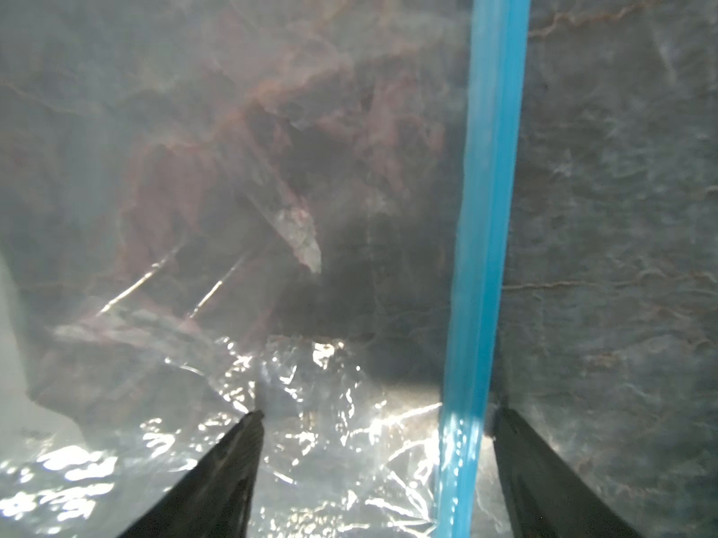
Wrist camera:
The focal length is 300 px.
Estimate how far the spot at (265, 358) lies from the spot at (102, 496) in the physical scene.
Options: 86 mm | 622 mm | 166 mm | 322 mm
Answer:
86 mm
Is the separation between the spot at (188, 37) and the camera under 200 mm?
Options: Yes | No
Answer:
Yes
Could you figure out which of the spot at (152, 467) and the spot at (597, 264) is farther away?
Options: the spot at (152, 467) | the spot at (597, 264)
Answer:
the spot at (152, 467)
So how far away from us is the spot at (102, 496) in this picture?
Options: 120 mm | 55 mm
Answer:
120 mm
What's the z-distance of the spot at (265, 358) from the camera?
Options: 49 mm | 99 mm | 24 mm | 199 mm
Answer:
99 mm
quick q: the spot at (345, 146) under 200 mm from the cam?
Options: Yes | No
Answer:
Yes
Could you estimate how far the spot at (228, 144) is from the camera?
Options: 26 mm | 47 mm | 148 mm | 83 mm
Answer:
83 mm
